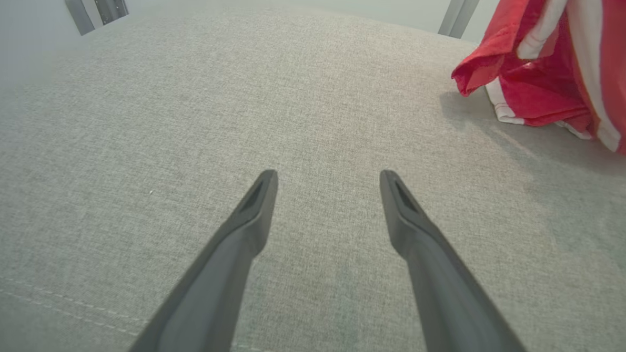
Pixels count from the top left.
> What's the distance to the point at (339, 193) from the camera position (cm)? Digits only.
17.1
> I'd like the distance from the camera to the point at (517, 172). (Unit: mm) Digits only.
192
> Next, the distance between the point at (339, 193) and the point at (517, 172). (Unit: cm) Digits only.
14.4
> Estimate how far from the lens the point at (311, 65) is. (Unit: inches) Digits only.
10.0
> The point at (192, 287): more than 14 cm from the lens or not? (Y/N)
N.
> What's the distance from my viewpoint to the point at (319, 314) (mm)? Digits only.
139
